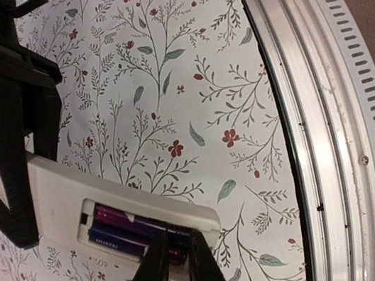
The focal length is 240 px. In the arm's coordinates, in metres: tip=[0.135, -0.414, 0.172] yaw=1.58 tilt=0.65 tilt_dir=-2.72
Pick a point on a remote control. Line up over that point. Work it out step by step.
Remote control: pixel (131, 195)
Spot straight below the gripper: (180, 241)
Gap right in the picture ≈ -0.021 m
Gap up in the picture ≈ 0.019 m
Picture right, in the arm's axes = (cos(yaw), sin(yaw)) = (cos(1.58), sin(1.58)) = (-0.009, 1.000)
Picture up, in the arm's axes = (-sin(yaw), cos(yaw)) = (-1.000, -0.009)
Move = gap right × picture right + gap up × picture up = -0.021 × (-0.009, 1.000) + 0.019 × (-1.000, -0.009) = (-0.019, -0.021) m
New position = tip + move = (0.135, -0.414) + (-0.019, -0.021) = (0.116, -0.435) m
Distance to move = √((-0.019)² + (-0.021)²) = 0.028 m
Lined up already (within 0.02 m)? 0.028 ≥ 0.02, so no
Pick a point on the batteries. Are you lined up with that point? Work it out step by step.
Batteries: pixel (123, 231)
Spot straight below the gripper: (180, 241)
Gap right in the picture ≈ -0.025 m
Gap up in the picture ≈ 0.003 m
Picture right, in the arm's axes = (cos(yaw), sin(yaw)) = (cos(1.58), sin(1.58)) = (-0.009, 1.000)
Picture up, in the arm's axes = (-sin(yaw), cos(yaw)) = (-1.000, -0.009)
Move = gap right × picture right + gap up × picture up = -0.025 × (-0.009, 1.000) + 0.003 × (-1.000, -0.009) = (-0.003, -0.025) m
New position = tip + move = (0.135, -0.414) + (-0.003, -0.025) = (0.132, -0.439) m
Distance to move = √((-0.003)² + (-0.025)²) = 0.025 m
Lined up (within 0.02 m)? 0.025 ≥ 0.02, so no
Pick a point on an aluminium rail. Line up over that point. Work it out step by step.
Aluminium rail: pixel (309, 92)
Spot straight below the gripper: (180, 241)
Gap right in the picture ≈ 0.097 m
Gap up in the picture ≈ 0.103 m
Picture right, in the arm's axes = (cos(yaw), sin(yaw)) = (cos(1.58), sin(1.58)) = (-0.009, 1.000)
Picture up, in the arm's axes = (-sin(yaw), cos(yaw)) = (-1.000, -0.009)
Move = gap right × picture right + gap up × picture up = 0.097 × (-0.009, 1.000) + 0.103 × (-1.000, -0.009) = (-0.104, 0.096) m
New position = tip + move = (0.135, -0.414) + (-0.104, 0.096) = (0.031, -0.318) m
Distance to move = √((-0.104)² + 0.096²) = 0.142 m
Lined up already (within 0.02 m)? 0.142 ≥ 0.02, so no
